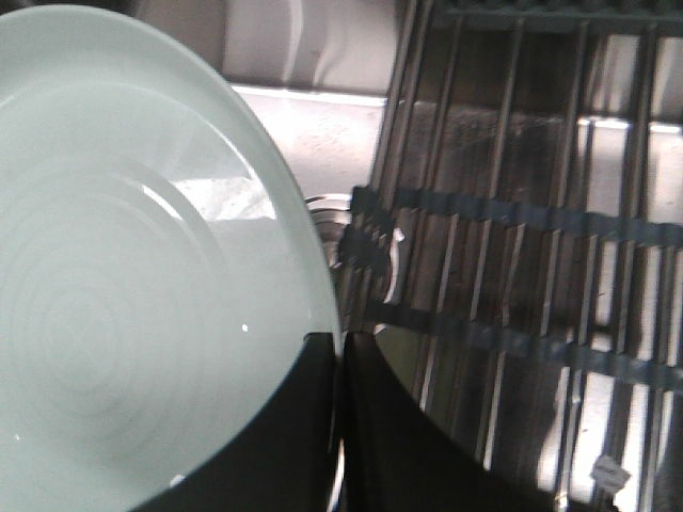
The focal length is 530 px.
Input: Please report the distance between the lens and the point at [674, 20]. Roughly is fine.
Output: 29 cm
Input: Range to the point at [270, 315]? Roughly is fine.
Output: 14 cm
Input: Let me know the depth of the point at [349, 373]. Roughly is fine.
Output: 10 cm
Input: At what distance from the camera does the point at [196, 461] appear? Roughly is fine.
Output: 14 cm
